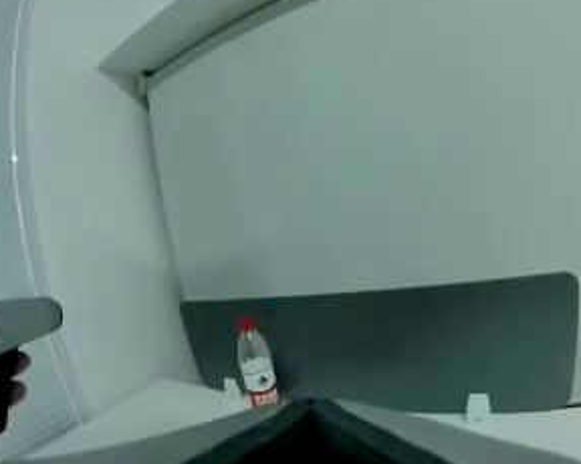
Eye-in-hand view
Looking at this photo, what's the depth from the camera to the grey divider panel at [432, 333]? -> 0.437 metres
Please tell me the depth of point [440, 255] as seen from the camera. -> 0.589 metres
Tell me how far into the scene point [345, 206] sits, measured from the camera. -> 0.679 metres
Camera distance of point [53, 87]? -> 0.737 metres
